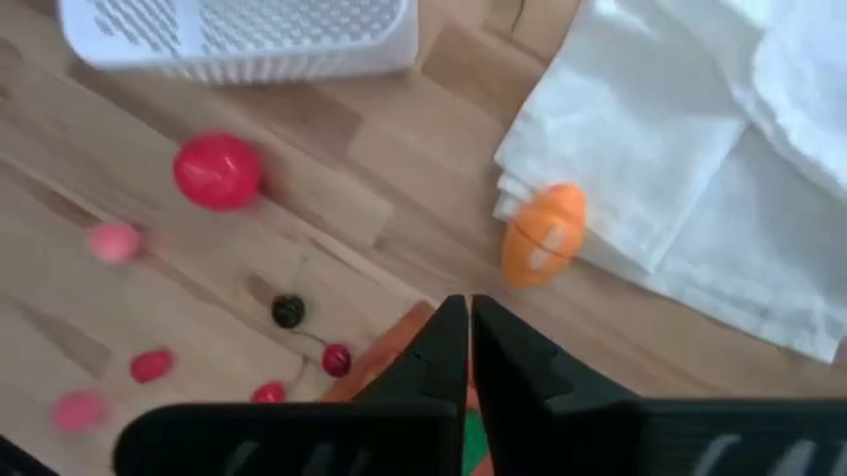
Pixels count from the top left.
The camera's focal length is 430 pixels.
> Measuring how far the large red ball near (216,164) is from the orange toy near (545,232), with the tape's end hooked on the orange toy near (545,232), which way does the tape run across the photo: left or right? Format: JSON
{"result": "left"}
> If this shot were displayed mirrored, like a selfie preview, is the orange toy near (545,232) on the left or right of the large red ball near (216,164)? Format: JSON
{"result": "left"}
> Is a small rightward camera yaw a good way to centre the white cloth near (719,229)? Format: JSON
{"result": "yes"}
